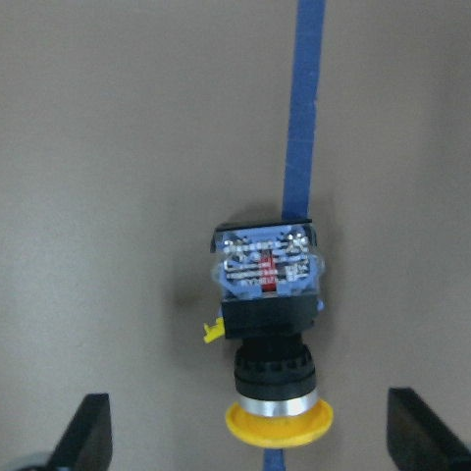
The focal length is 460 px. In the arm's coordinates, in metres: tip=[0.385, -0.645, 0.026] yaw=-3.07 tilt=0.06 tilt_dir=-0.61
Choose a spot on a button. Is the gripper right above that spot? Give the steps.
Button: pixel (270, 324)
Spot straight below the gripper: (245, 400)
Error right in the picture ~ 0.009 m
Error up in the picture ~ 0.027 m
Picture right, in the arm's axes = (cos(yaw), sin(yaw)) = (cos(-3.07), sin(-3.07)) = (-0.997, -0.072)
Picture up, in the arm's axes = (-sin(yaw), cos(yaw)) = (0.072, -0.997)
Move = error right * picture right + error up * picture up = 0.009 * (-0.997, -0.072) + 0.027 * (0.072, -0.997) = (-0.007, -0.028) m
New position = tip + move = (0.385, -0.645) + (-0.007, -0.028) = (0.378, -0.673) m
Distance to move = sqrt((-0.007)**2 + (-0.028)**2) = 0.029 m
Lined up (within 0.02 m)? 0.029 >= 0.02, so no
